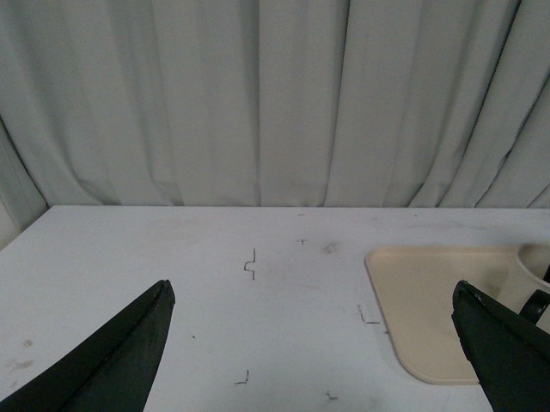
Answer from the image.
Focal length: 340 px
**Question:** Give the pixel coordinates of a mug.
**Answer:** (538, 261)

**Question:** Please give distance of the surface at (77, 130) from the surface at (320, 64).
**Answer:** 39.0 cm.

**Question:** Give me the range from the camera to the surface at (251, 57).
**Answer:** 48.1 cm.

